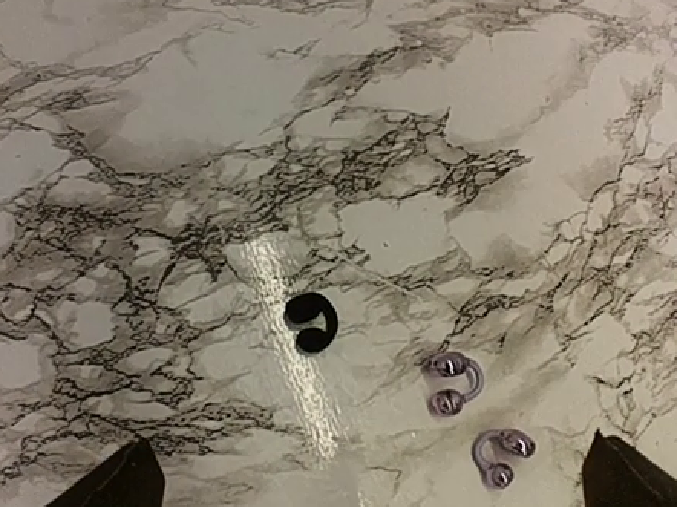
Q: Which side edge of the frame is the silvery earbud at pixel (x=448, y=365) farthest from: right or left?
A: Left.
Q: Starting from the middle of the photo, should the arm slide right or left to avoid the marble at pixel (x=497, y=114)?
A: Left.
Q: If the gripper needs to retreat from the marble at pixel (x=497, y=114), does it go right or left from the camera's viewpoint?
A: Left.
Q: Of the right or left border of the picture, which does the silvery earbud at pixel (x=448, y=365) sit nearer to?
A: Right.
